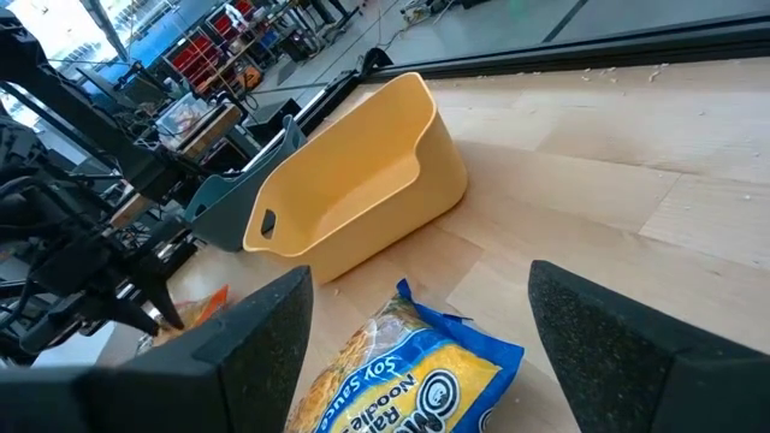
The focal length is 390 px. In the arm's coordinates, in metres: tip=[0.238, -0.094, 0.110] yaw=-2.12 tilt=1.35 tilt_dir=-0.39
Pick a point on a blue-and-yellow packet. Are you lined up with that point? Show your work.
Blue-and-yellow packet: pixel (418, 377)
Going straight down, the gripper lands: below the picture
Offset right in the picture ≈ -0.053 m
Offset up in the picture ≈ 0.033 m
Picture right, in the arm's axes = (cos(yaw), sin(yaw)) = (cos(-2.12), sin(-2.12)) = (-0.522, -0.853)
Picture up, in the arm's axes = (-sin(yaw), cos(yaw)) = (0.853, -0.522)
Move = offset right × picture right + offset up × picture up = -0.053 × (-0.522, -0.853) + 0.033 × (0.853, -0.522) = (0.056, 0.028) m
New position = tip + move = (0.238, -0.094) + (0.056, 0.028) = (0.294, -0.066) m
Length of the move = √(0.056² + 0.028²) = 0.063 m
Lined up (within 0.02 m)? 0.063 ≥ 0.02, so no
